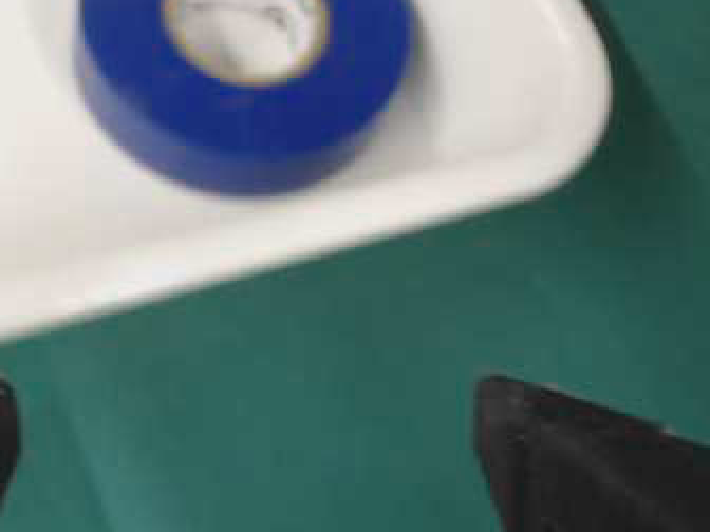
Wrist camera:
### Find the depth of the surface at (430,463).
About 29.5 centimeters

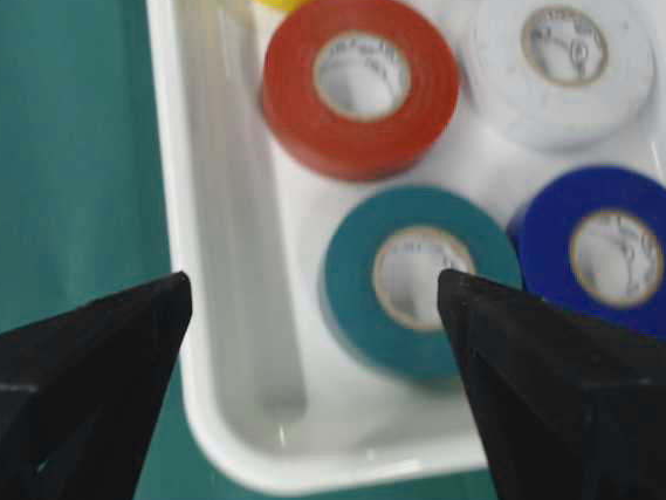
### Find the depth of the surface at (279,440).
About 24.4 centimeters

